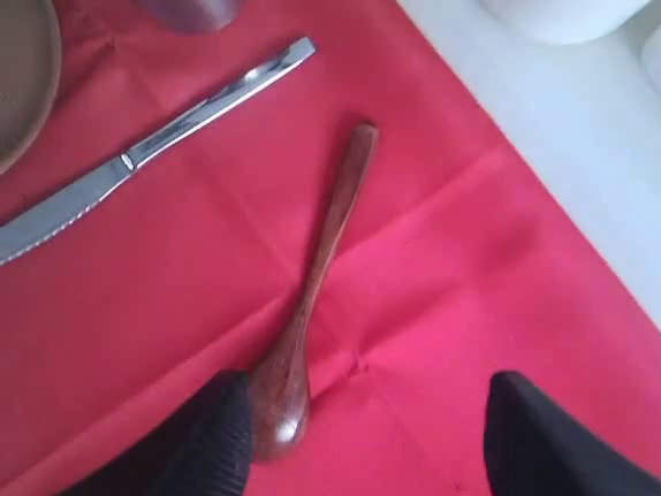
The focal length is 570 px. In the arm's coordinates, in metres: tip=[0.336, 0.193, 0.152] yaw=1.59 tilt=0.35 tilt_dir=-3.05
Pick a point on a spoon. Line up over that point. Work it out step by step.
Spoon: pixel (313, 287)
Going straight down, the gripper lands at: (370, 319)
Gap right in the image ≈ -0.028 m
Gap up in the image ≈ 0.015 m
Image right, in the arm's axes = (cos(yaw), sin(yaw)) = (cos(1.59), sin(1.59)) = (-0.019, 1.000)
Image up, in the arm's axes = (-sin(yaw), cos(yaw)) = (-1.000, -0.019)
Move = gap right · image right + gap up · image up = -0.028 · (-0.019, 1.000) + 0.015 · (-1.000, -0.019) = (-0.014, -0.028) m
New position = tip + move = (0.336, 0.193) + (-0.014, -0.028) = (0.322, 0.165) m
Distance to move = √((-0.014)² + (-0.028)²) = 0.031 m
Lined up already (within 0.02 m)? 0.031 ≥ 0.02, so no
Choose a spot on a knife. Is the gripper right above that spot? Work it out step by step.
Knife: pixel (151, 143)
Going straight down, the gripper lands at: (370, 319)
Gap right in the image ≈ -0.111 m
Gap up in the image ≈ 0.084 m
Image right, in the arm's axes = (cos(yaw), sin(yaw)) = (cos(1.59), sin(1.59)) = (-0.019, 1.000)
Image up, in the arm's axes = (-sin(yaw), cos(yaw)) = (-1.000, -0.019)
Move = gap right · image right + gap up · image up = -0.111 · (-0.019, 1.000) + 0.084 · (-1.000, -0.019) = (-0.082, -0.113) m
New position = tip + move = (0.336, 0.193) + (-0.082, -0.113) = (0.254, 0.080) m
Distance to move = √((-0.082)² + (-0.113)²) = 0.140 m
Lined up (within 0.02 m)? 0.140 ≥ 0.02, so no
